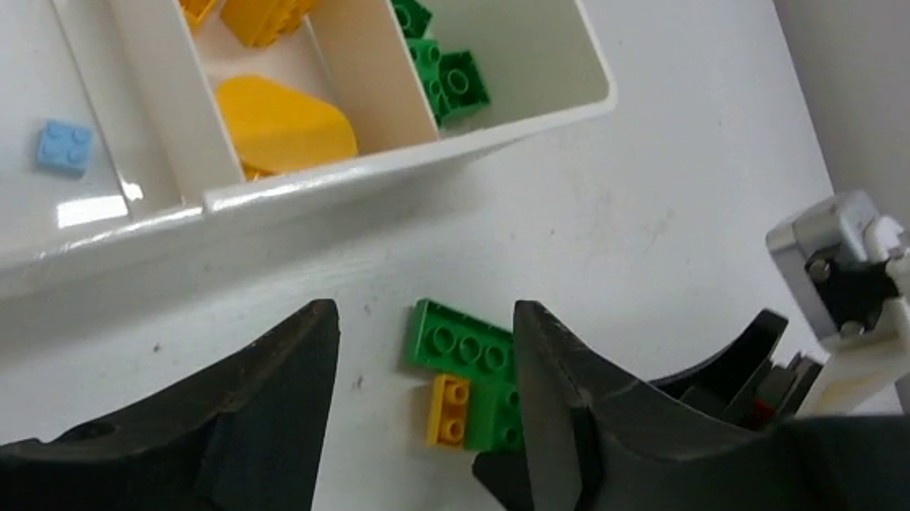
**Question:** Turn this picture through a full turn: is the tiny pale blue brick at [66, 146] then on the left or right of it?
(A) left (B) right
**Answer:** (A)

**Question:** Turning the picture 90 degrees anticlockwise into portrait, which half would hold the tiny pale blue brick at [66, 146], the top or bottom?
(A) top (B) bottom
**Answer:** (B)

